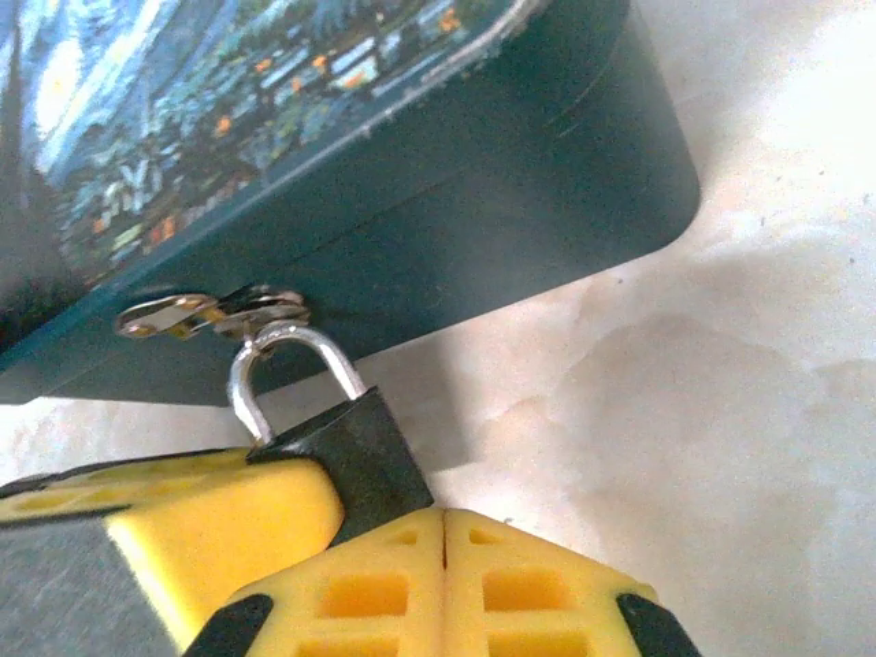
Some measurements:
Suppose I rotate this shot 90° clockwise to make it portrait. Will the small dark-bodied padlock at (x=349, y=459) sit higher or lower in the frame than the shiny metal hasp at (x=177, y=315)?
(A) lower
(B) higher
A
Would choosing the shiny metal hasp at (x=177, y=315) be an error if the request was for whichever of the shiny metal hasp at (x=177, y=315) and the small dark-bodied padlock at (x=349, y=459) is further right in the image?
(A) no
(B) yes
B
